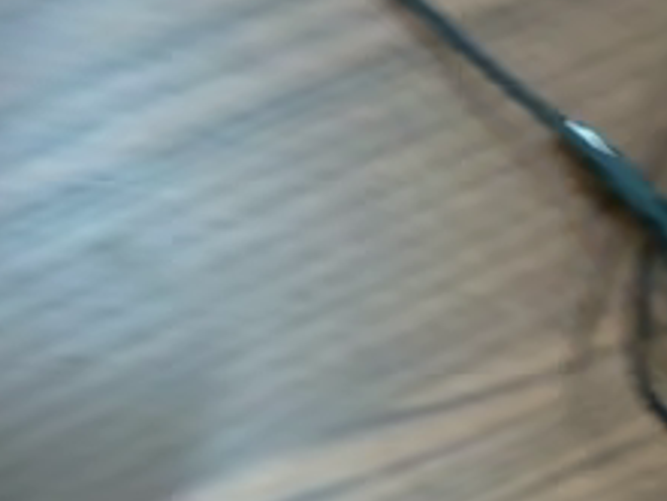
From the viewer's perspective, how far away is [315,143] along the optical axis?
25.0 centimetres

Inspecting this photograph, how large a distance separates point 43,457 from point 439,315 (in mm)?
99

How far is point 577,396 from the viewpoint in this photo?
10.84 inches

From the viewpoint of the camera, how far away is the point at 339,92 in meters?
0.253

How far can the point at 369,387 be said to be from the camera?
254 mm

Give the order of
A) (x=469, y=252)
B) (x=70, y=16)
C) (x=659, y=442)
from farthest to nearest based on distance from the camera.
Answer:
(x=659, y=442), (x=469, y=252), (x=70, y=16)

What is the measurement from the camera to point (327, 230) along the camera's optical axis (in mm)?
251

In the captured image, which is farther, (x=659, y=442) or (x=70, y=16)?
(x=659, y=442)

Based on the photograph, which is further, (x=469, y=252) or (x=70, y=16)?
(x=469, y=252)

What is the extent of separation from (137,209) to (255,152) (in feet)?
0.099

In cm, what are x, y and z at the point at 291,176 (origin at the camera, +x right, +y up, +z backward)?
(-0.9, 1.7, -24.8)

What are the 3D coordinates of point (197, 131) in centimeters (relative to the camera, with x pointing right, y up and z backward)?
(-2.9, 2.7, -24.1)

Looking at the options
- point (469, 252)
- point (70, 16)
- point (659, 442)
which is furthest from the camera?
point (659, 442)

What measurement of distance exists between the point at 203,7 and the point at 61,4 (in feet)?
0.097

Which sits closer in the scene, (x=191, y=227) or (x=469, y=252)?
(x=191, y=227)

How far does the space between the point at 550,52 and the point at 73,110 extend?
0.124m

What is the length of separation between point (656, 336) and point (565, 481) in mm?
53

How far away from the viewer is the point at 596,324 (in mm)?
277

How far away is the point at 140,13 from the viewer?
0.238 m

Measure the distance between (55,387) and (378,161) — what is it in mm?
92

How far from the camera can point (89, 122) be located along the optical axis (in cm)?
23.3

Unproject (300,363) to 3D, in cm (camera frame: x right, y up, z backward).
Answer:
(-0.7, -2.8, -24.8)

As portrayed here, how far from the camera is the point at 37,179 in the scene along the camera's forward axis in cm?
23.0
